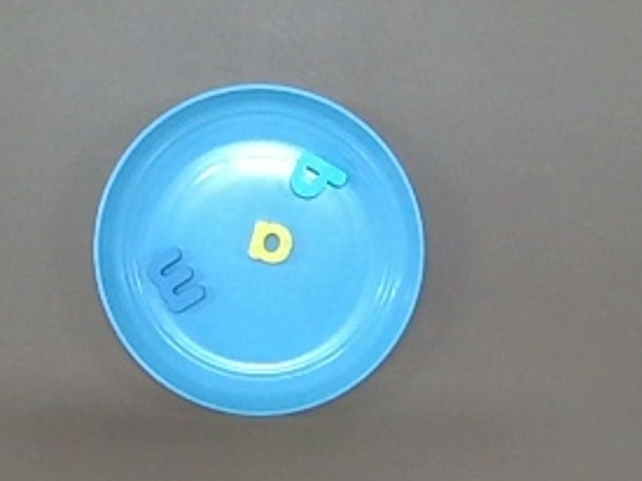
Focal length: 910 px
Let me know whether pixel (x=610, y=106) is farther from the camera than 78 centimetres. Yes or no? No.
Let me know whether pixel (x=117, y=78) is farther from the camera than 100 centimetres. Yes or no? No.
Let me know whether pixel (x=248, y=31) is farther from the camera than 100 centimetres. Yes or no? No.
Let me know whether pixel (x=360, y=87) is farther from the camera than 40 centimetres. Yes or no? Yes.
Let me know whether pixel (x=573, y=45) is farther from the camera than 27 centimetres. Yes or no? Yes.
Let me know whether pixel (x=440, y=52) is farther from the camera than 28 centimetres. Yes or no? Yes.
